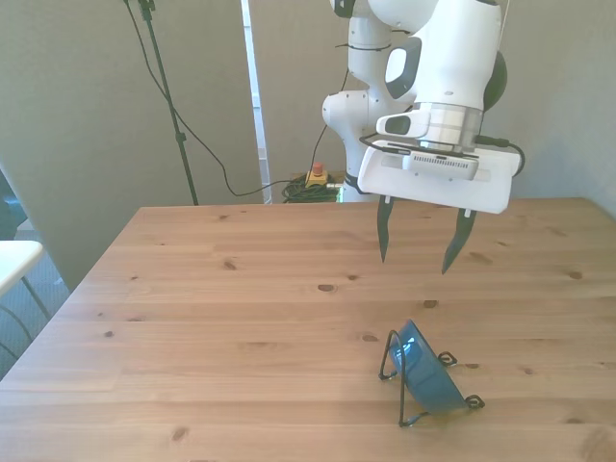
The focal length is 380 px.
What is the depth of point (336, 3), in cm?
81.5
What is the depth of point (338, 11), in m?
0.832
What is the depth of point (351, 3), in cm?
80.1
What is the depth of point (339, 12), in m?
0.834
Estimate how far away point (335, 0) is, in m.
0.811
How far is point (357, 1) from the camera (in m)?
0.801
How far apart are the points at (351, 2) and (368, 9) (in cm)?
4.2
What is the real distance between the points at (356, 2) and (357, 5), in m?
0.007
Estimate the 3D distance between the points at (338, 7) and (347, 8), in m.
0.022
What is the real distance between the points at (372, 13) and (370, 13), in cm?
0.4
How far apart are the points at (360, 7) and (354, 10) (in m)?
0.014
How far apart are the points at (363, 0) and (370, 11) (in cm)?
3.2
